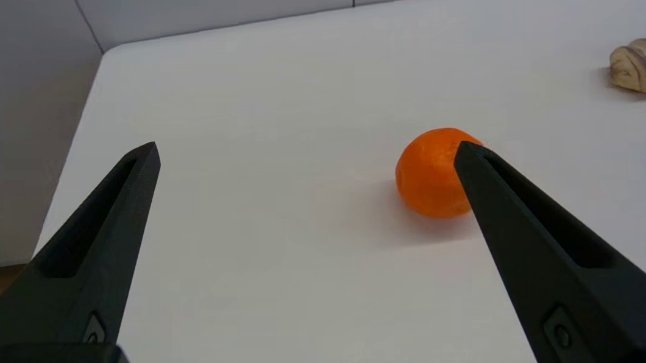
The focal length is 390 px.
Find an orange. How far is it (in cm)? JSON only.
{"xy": [430, 188], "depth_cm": 30.9}
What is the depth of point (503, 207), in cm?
9.7
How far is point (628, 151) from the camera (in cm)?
37.1
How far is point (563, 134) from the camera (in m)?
0.394
